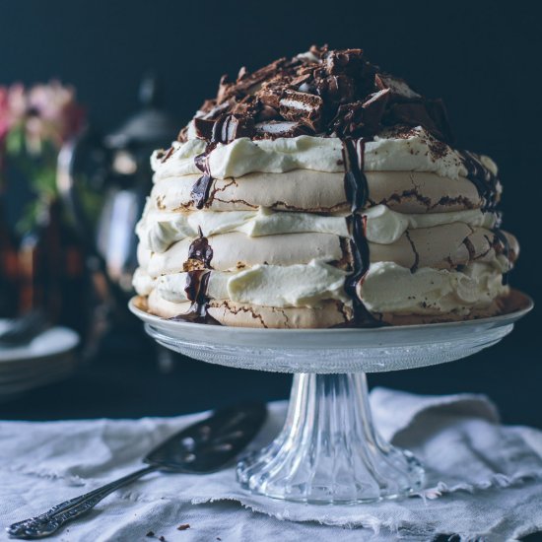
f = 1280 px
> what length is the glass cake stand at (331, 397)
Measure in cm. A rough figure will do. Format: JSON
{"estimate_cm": 25}
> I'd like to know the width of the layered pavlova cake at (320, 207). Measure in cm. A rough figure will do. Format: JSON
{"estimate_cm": 23}
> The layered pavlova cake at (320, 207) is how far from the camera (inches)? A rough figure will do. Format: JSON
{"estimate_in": 32}
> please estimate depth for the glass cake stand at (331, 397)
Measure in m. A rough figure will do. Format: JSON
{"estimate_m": 0.94}
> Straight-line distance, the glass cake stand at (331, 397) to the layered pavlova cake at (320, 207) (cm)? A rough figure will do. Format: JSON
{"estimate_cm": 19}
